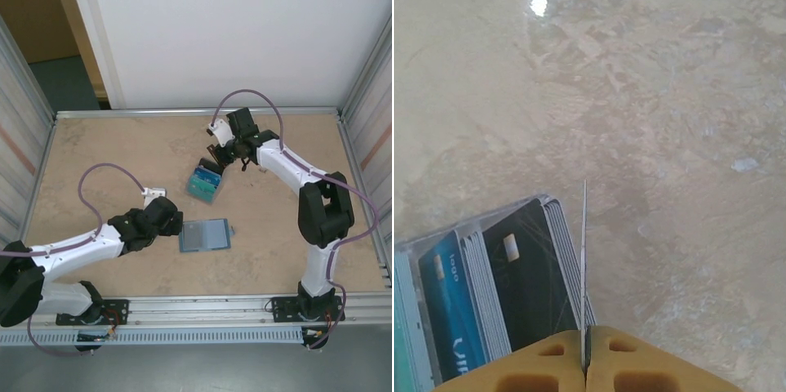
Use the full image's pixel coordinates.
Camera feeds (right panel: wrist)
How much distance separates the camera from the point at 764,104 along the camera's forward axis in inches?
9.96

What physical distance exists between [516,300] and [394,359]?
6.9 cm

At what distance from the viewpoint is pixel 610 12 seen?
0.880 ft

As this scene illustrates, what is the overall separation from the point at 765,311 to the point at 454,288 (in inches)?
6.52

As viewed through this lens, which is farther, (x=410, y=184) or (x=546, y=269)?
(x=410, y=184)

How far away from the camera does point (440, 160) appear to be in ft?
0.788

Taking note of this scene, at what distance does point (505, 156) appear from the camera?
241 mm

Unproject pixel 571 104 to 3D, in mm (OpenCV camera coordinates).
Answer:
(-12, -57, 251)

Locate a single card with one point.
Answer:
(583, 277)

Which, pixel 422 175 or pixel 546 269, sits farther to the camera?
pixel 422 175

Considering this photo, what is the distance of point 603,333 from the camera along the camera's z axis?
0.086 m

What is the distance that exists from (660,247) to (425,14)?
216 millimetres

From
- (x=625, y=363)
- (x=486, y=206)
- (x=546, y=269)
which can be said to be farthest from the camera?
(x=486, y=206)

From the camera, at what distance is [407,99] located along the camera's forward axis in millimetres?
250

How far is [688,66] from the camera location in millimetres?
259

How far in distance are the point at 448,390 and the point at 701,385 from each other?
0.042 meters

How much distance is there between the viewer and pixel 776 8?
10.70 inches

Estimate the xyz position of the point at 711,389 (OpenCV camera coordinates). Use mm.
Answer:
(20, 32, 65)
